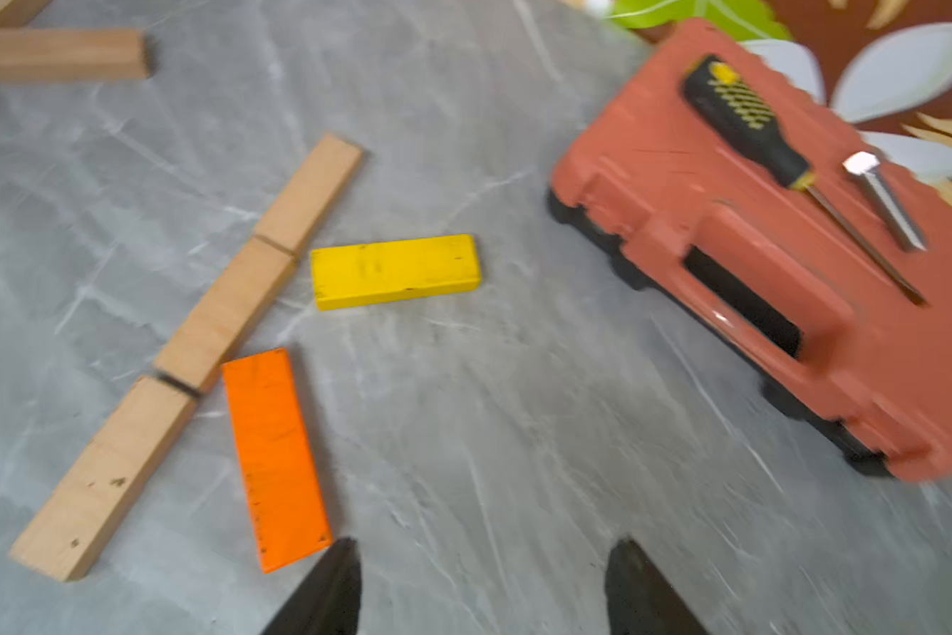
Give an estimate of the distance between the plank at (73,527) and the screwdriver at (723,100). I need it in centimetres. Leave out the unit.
37.6

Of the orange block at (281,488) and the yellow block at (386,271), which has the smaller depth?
orange block

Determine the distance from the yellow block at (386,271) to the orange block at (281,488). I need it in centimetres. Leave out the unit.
11.2

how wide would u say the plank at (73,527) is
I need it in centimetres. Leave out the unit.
2.8

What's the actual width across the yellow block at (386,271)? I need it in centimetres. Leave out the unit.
3.2

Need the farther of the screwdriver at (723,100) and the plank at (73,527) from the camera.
screwdriver

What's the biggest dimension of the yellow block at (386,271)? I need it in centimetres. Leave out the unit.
9.1

